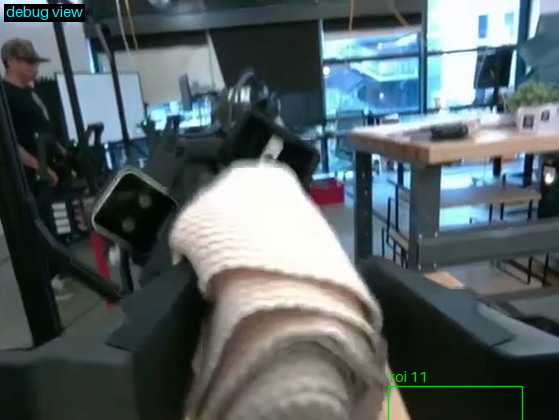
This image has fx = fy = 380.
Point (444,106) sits 4.86 m from the camera.
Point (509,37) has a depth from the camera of 4.71 m.
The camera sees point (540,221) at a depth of 1.26 m.
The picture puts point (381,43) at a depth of 4.88 m.
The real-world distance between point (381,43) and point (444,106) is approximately 1.13 m.
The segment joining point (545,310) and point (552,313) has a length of 0.03 m.
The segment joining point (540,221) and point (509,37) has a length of 4.52 m.
